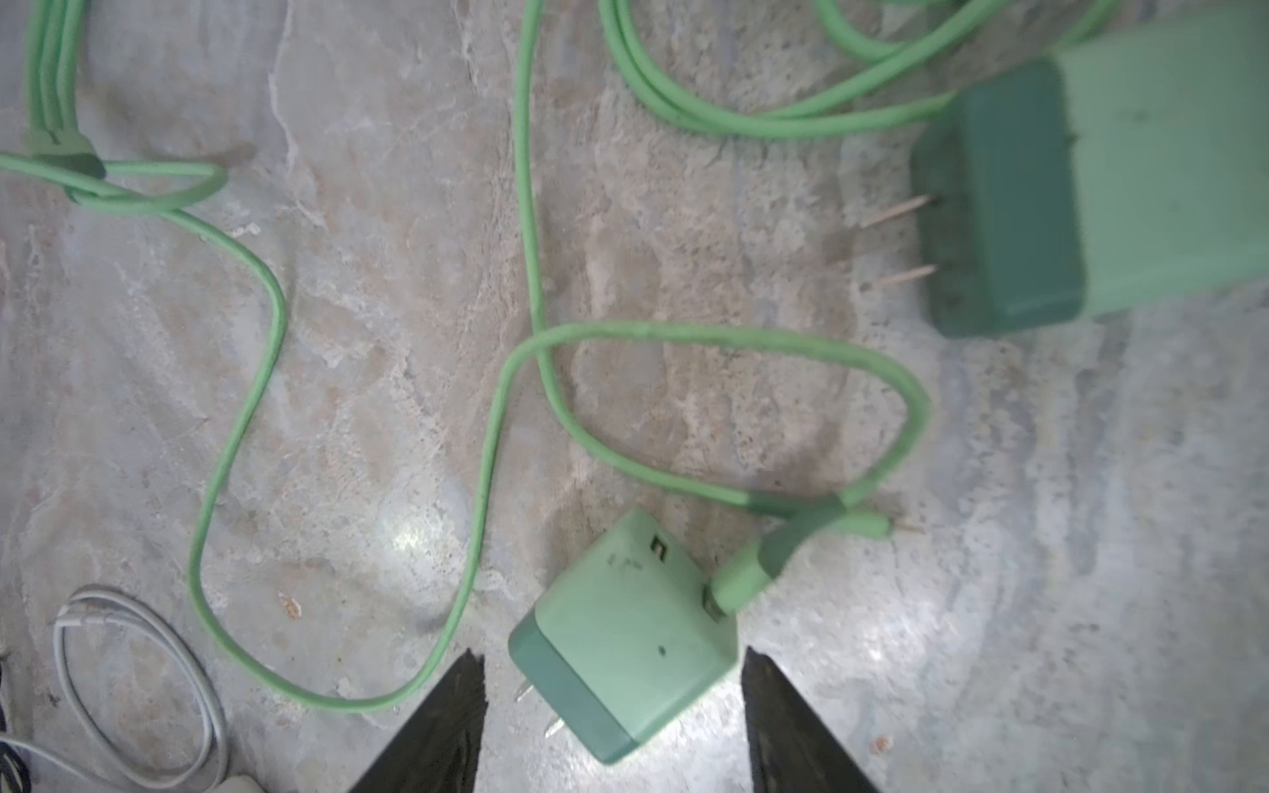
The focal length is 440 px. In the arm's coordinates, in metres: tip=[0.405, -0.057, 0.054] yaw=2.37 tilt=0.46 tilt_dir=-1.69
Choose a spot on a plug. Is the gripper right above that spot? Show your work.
Plug: at (628, 640)
Going straight down, the gripper lands at: (617, 657)
Error right in the picture ≈ 0.002 m
Error up in the picture ≈ 0.004 m
Picture right, in the arm's axes = (cos(yaw), sin(yaw)) = (cos(2.37), sin(2.37)) = (-0.717, 0.697)
Picture up, in the arm's axes = (-sin(yaw), cos(yaw)) = (-0.697, -0.717)
Move = error right × picture right + error up × picture up = 0.002 × (-0.717, 0.697) + 0.004 × (-0.697, -0.717) = (-0.004, -0.001) m
Goal = tip + move = (0.405, -0.057) + (-0.004, -0.001) = (0.401, -0.058) m
Distance to move = √((-0.004)² + (-0.001)²) = 0.004 m
Lined up (within 0.02 m)? 0.004 < 0.02, so yes
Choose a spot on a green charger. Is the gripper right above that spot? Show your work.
Green charger: at (1090, 169)
Going straight down, the gripper lands at: (617, 657)
Error right in the picture ≈ 0.079 m
Error up in the picture ≈ 0.091 m
Picture right, in the arm's axes = (cos(yaw), sin(yaw)) = (cos(2.37), sin(2.37)) = (-0.717, 0.697)
Picture up, in the arm's axes = (-sin(yaw), cos(yaw)) = (-0.697, -0.717)
Move = error right × picture right + error up × picture up = 0.079 × (-0.717, 0.697) + 0.091 × (-0.697, -0.717) = (-0.120, -0.010) m
Goal = tip + move = (0.405, -0.057) + (-0.120, -0.010) = (0.285, -0.067) m
Distance to move = √((-0.120)² + (-0.010)²) = 0.120 m
Lined up (within 0.02 m)? 0.120 ≥ 0.02, so no
